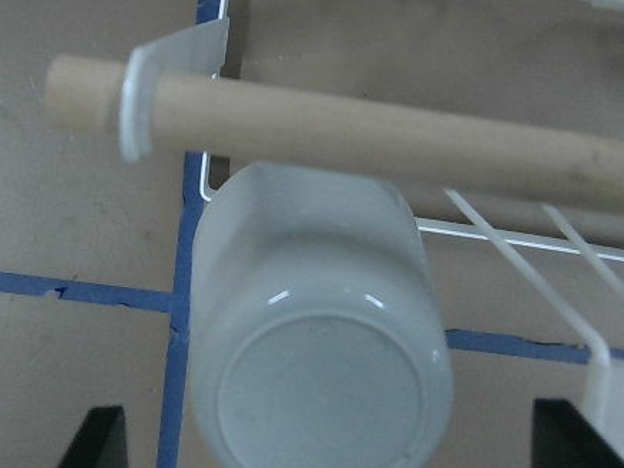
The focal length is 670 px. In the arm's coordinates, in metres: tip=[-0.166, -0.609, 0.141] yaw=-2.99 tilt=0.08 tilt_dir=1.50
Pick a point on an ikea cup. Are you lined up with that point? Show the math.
Ikea cup: pixel (314, 384)
Going straight down, the gripper lands at: (325, 419)
Error right in the picture ≈ -0.002 m
Error up in the picture ≈ 0.019 m
Picture right, in the arm's axes = (cos(yaw), sin(yaw)) = (cos(-2.99), sin(-2.99)) = (-0.989, -0.151)
Picture up, in the arm's axes = (-sin(yaw), cos(yaw)) = (0.151, -0.989)
Move = error right · picture right + error up · picture up = -0.002 · (-0.989, -0.151) + 0.019 · (0.151, -0.989) = (0.005, -0.018) m
Target = tip + move = (-0.166, -0.609) + (0.005, -0.018) = (-0.161, -0.627) m
Length of the move = √(0.005² + (-0.018)²) = 0.019 m
Lined up (within 0.02 m)? 0.019 < 0.02, so yes
